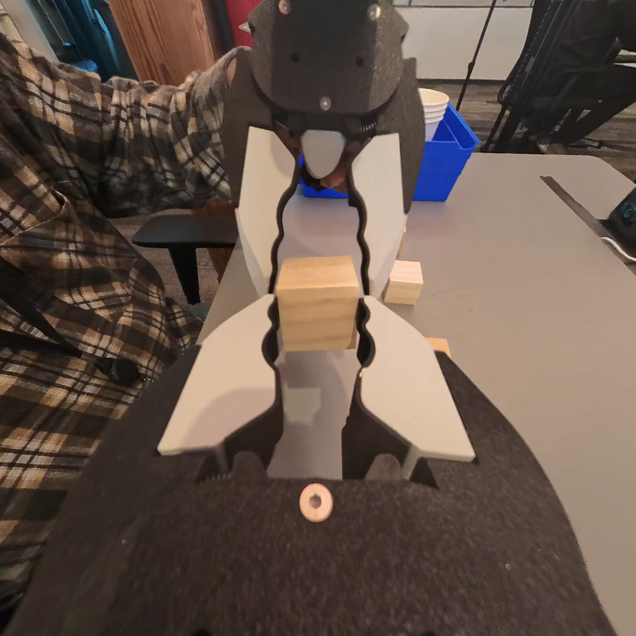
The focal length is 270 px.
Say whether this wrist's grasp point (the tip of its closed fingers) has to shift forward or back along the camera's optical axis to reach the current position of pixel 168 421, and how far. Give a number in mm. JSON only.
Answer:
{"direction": "back", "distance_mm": 77}

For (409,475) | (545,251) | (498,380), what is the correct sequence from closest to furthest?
1. (409,475)
2. (498,380)
3. (545,251)

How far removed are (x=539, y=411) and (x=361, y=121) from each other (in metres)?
0.299

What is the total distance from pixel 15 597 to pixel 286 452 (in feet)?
0.925

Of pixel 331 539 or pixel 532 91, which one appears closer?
pixel 331 539

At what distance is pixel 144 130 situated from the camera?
0.997 feet

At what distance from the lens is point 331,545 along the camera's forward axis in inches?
1.72

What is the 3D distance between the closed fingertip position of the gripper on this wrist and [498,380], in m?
0.244

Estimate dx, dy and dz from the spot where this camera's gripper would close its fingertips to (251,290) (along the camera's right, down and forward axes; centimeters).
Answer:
(-8.9, -2.8, 21.5)

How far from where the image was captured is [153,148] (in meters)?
0.316

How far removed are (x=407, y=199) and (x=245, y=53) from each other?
0.353 ft

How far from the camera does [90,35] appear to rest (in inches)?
107.06

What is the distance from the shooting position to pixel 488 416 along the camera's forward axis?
71 mm

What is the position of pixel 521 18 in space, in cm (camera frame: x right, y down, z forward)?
(263.0, -386.9, 344.2)

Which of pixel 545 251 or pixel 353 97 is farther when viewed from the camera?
pixel 545 251

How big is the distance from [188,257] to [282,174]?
1.649ft

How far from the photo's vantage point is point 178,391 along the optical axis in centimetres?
7.5

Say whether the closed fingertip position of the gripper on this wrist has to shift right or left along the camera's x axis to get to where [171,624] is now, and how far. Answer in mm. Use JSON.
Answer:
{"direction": "left", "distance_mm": 20}

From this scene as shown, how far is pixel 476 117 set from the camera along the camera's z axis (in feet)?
10.075

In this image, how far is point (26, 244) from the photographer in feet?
0.835

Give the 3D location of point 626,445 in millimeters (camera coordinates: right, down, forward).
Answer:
(278, 115, 240)

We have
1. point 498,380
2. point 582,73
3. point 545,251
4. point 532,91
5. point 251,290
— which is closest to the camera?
point 498,380

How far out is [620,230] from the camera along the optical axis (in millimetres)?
431

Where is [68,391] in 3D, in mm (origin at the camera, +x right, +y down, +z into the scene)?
(-251, 73, 269)

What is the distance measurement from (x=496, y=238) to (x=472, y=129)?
336.5 cm

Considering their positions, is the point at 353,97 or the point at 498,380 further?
the point at 498,380

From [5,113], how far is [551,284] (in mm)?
647
